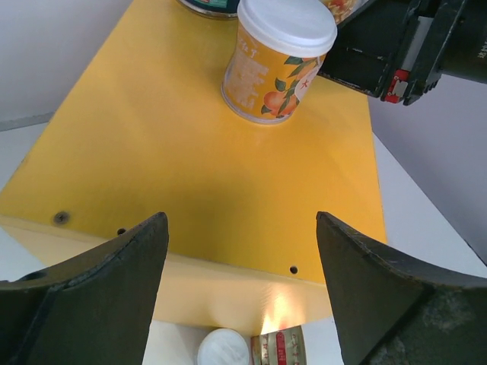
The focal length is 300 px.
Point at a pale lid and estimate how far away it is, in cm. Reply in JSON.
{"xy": [298, 28], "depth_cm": 17.9}
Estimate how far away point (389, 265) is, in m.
0.081
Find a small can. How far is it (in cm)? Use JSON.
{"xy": [286, 37], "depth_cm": 17.4}
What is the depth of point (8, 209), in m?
0.156
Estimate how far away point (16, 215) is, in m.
0.155
